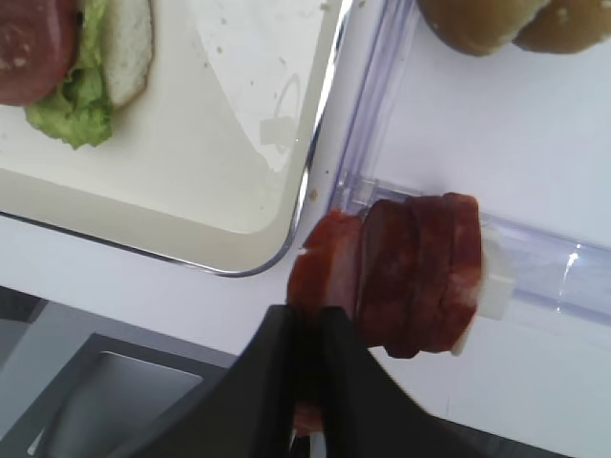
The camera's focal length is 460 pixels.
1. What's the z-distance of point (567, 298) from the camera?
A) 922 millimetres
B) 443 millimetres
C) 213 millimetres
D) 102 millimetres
C
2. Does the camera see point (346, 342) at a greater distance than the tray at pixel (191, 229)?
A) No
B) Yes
A
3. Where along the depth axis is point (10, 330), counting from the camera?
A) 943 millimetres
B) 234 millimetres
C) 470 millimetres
C
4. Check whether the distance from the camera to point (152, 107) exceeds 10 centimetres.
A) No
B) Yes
B
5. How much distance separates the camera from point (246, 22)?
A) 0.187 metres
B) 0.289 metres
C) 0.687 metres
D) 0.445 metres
A
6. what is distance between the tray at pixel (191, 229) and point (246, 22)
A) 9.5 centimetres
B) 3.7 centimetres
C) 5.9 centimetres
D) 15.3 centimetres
A
